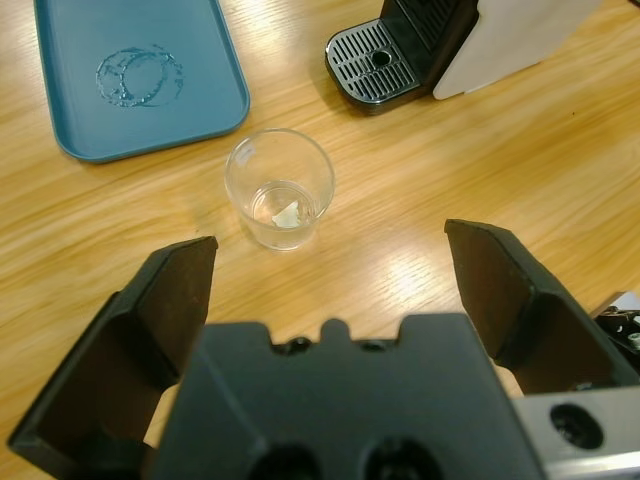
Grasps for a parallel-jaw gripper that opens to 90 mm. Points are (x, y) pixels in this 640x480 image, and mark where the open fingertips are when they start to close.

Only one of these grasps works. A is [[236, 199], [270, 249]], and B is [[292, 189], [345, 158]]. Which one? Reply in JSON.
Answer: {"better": "B", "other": "finger_hits_object"}

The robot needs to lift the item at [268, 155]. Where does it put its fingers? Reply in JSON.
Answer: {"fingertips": [[309, 197], [341, 199]]}

